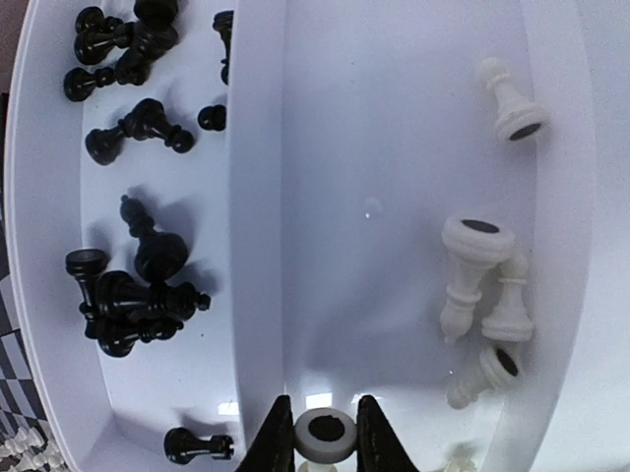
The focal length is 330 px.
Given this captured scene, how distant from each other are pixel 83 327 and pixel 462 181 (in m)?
0.168

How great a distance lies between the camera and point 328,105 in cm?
9.6

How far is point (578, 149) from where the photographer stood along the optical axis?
3.08 inches

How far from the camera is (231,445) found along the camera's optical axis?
0.118 m

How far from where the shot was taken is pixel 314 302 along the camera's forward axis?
0.104 meters

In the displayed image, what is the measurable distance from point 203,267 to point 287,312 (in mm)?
33

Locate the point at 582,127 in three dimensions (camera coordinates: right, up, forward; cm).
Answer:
(8.1, 3.3, 7.7)

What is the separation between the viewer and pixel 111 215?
120mm

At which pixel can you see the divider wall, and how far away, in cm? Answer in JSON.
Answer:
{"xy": [256, 197], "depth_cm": 8.7}

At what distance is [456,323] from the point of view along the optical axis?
3.58 inches

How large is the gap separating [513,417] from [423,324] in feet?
0.168

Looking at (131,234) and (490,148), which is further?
(131,234)

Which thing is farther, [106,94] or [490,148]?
[106,94]

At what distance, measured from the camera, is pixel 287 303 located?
10.6 cm

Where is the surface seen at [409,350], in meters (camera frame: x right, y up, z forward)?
(0.028, -0.037, 0.098)

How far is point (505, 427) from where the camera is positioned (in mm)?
91

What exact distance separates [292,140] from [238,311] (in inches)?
2.08
